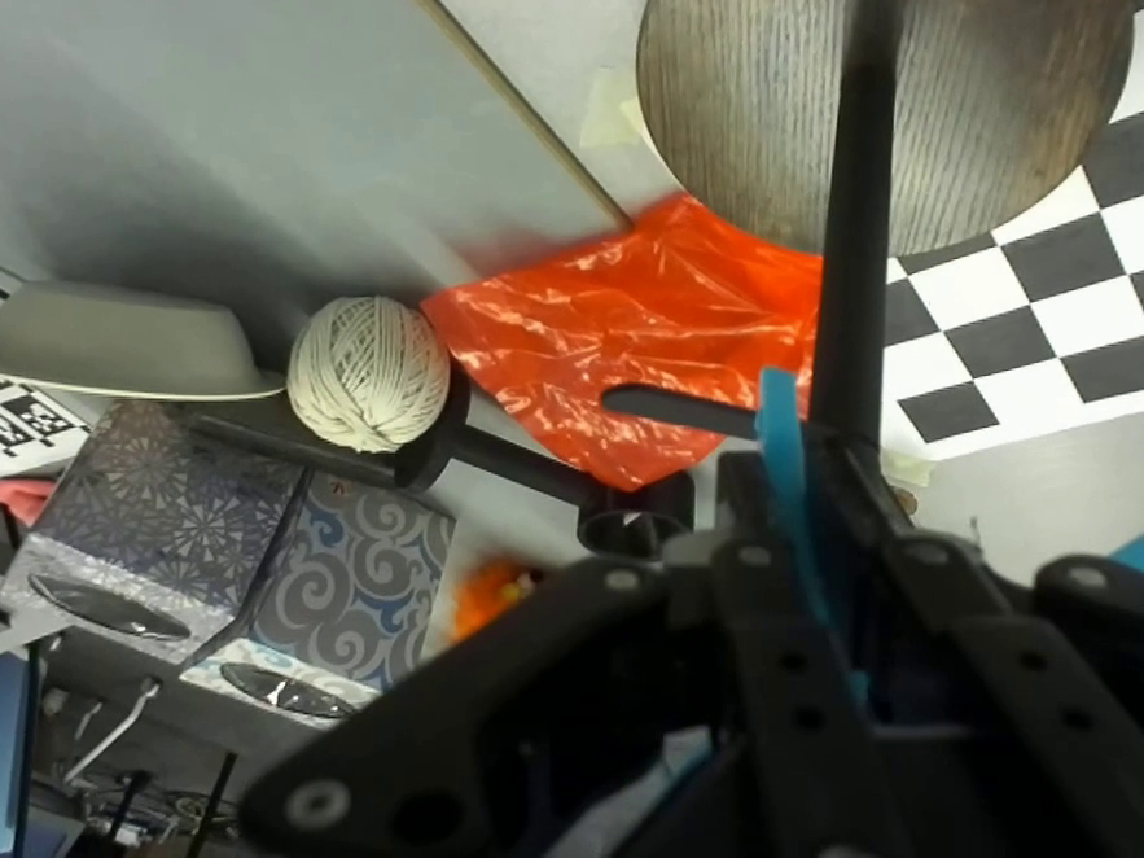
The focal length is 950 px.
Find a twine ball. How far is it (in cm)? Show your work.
Position in the image: (368, 380)
Edges: (291, 351), (445, 395)
Size in the image = √((445 - 291)² + (395 - 351)²) = 160 px
True size ≈ 7.6 cm
Distance from the camera = focal length · true size / size in the image = 950 · 7.6 / 160 = 45.1 cm
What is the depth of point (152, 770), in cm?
450.2
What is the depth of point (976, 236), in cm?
40.0
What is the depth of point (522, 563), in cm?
69.5
